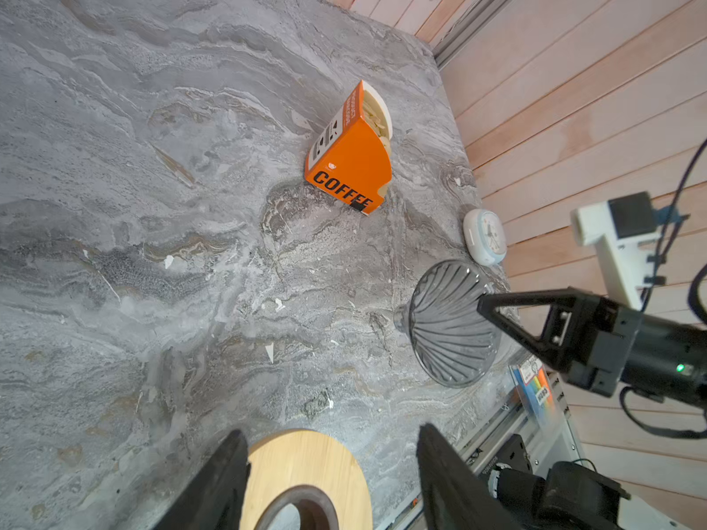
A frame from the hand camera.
<question>What distance is there between the orange stand at (352, 157) and pixel (613, 219)? Measure in cm. A rough figure will do. Just the number.</question>
<answer>25</answer>
<question>What distance is there between pixel (504, 121) and pixel (360, 28)? Measure in cm. A rough figure will do. Just the number.</question>
<answer>35</answer>
<question>What distance is there between pixel (106, 410) and pixel (230, 452)? Measure in cm. A rough figure will do. Just the number.</question>
<answer>23</answer>
